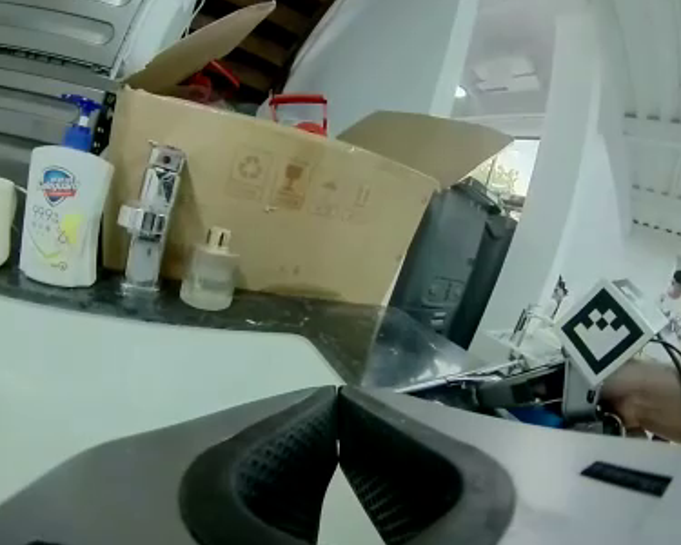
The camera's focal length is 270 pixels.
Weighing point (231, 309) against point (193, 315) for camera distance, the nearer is point (193, 315).
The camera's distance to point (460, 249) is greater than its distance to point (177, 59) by 929 mm.
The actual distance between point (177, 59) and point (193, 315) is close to 379 mm.
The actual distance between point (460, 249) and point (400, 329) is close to 895 mm.
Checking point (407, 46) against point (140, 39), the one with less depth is point (140, 39).
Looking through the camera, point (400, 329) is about 496 mm away.
